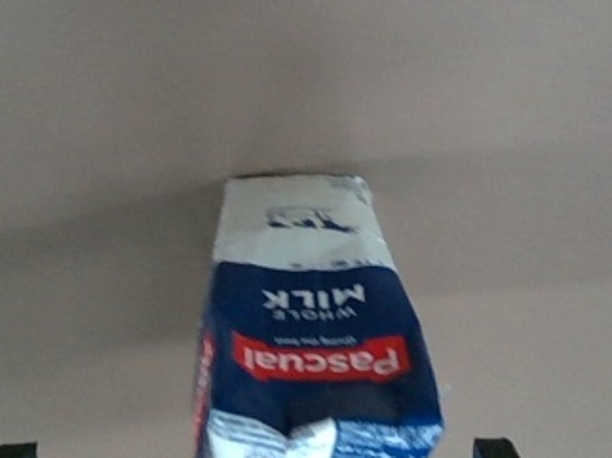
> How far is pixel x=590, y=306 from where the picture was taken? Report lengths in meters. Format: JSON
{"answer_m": 0.421}
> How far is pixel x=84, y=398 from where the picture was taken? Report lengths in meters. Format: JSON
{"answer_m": 0.442}
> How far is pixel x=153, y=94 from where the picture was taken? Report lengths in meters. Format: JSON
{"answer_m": 0.359}
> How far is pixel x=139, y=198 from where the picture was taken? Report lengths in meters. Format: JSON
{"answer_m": 0.384}
